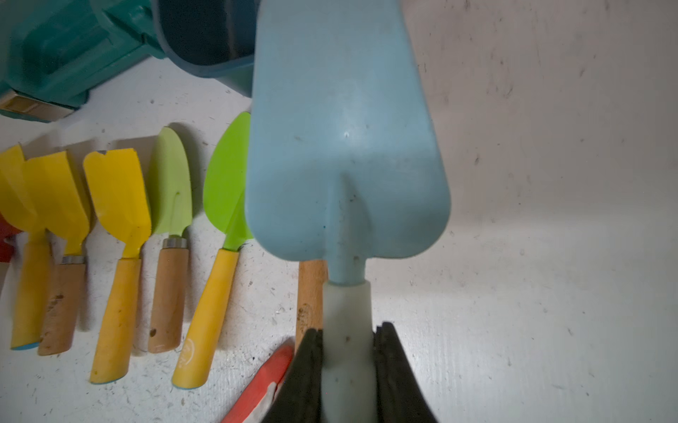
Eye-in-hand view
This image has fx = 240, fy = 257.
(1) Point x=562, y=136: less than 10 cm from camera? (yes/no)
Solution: no
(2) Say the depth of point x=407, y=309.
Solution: 18.9 cm
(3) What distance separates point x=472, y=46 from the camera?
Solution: 18.6 cm
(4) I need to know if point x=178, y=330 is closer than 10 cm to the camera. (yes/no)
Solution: no
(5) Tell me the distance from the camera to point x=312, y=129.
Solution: 8.8 cm
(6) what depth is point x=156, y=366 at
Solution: 24.1 cm
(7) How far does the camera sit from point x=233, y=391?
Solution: 22.0 cm
